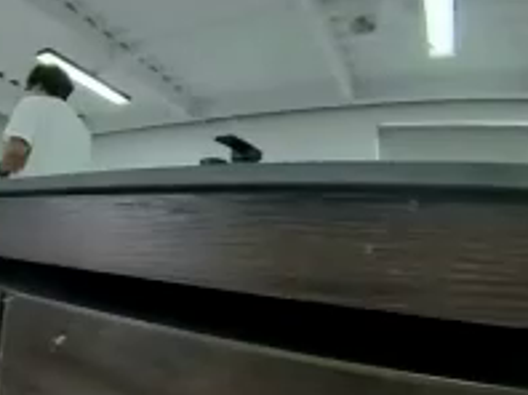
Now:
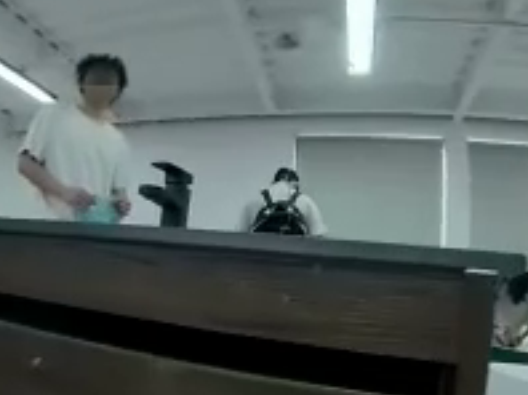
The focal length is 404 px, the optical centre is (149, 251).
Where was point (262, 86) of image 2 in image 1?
[340, 75]
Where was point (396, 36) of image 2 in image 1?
[476, 13]
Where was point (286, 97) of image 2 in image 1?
[366, 85]
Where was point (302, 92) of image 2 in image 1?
[383, 78]
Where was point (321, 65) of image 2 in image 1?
[400, 49]
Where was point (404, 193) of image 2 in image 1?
hidden
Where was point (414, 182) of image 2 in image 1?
hidden
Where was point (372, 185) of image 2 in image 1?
hidden
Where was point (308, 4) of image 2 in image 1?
out of view
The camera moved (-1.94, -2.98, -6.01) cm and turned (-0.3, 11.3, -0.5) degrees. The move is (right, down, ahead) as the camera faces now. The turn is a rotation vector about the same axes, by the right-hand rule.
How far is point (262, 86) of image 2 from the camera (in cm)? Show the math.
Same point in image 1: (340, 75)
Lens distortion: too large to triangulate
Estimated depth ≈ 368.9 cm
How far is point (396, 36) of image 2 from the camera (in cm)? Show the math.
Same point in image 1: (476, 13)
Lens distortion: too large to triangulate
Estimated depth ≈ 278.2 cm
